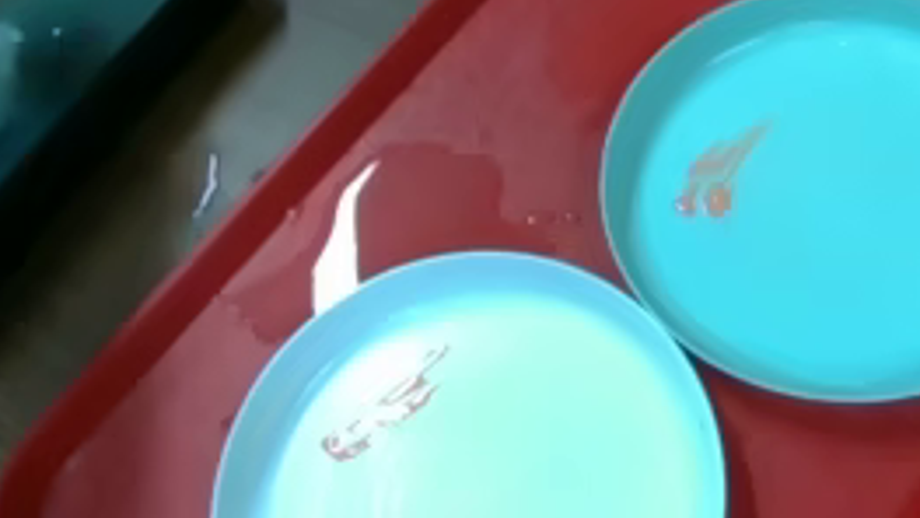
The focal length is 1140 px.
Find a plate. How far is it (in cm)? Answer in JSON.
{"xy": [470, 463], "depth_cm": 41.9}
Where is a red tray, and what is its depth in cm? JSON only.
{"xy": [480, 106], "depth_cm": 49.9}
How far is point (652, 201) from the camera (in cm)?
45.9
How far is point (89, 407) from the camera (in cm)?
45.5
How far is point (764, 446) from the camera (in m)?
0.408
